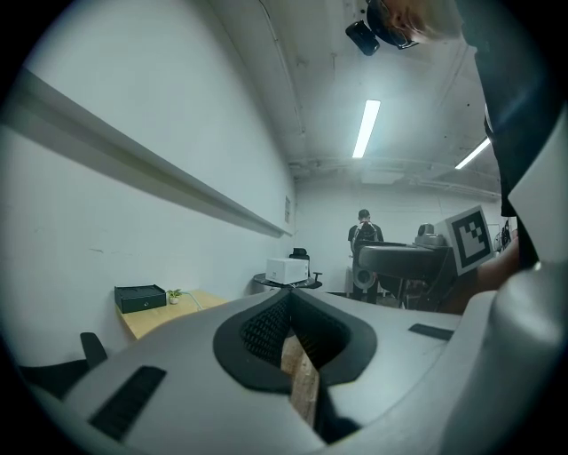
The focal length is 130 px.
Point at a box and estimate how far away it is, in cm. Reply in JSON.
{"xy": [280, 270], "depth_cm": 134.2}
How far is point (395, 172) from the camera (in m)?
2.585
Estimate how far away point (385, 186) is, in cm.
302.7
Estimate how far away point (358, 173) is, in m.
3.223
